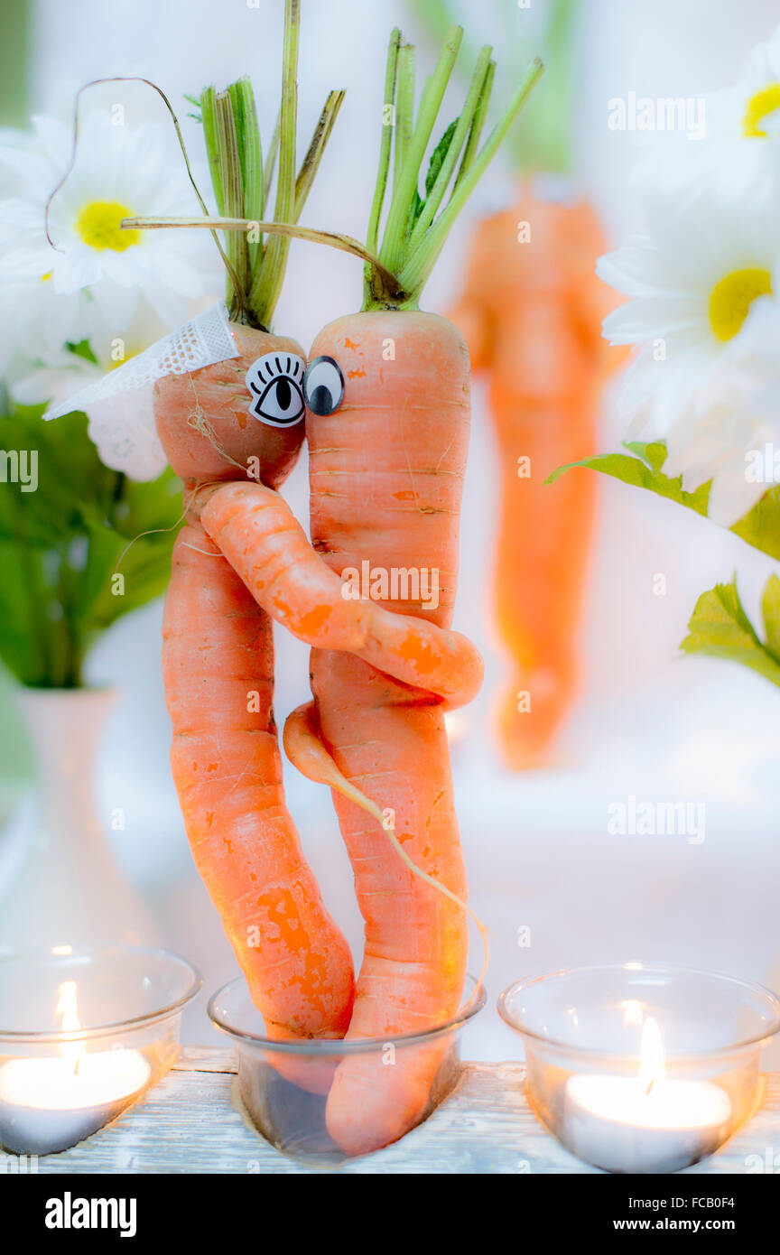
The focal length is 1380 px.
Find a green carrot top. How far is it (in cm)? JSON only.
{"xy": [444, 170], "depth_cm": 34.1}
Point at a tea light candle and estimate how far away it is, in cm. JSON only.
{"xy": [644, 1116], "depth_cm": 30.9}
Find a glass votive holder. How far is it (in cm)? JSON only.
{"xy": [338, 1080], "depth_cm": 31.5}
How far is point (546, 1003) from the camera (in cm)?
35.1
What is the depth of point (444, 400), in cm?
33.4
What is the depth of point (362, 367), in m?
0.328
